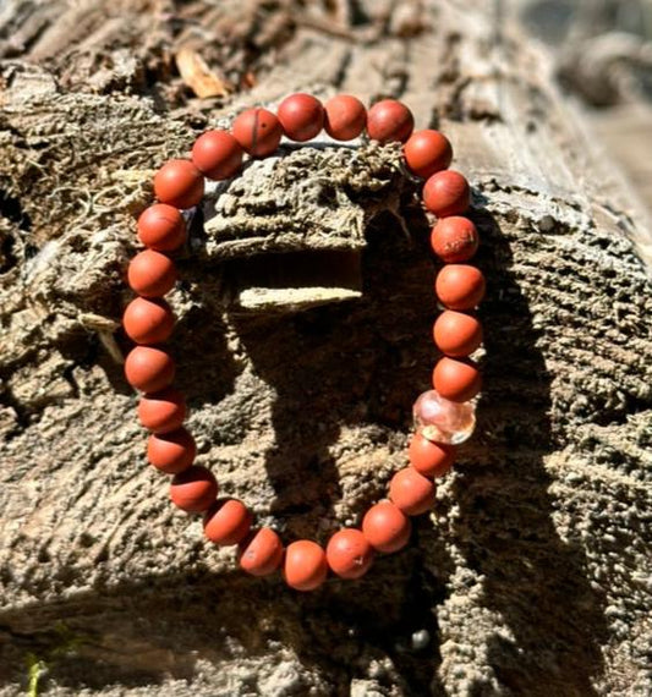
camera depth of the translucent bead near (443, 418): 8.2 inches
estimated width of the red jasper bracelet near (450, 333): 2.2 inches
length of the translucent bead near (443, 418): 0.4 inches
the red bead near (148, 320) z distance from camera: 8.1 inches
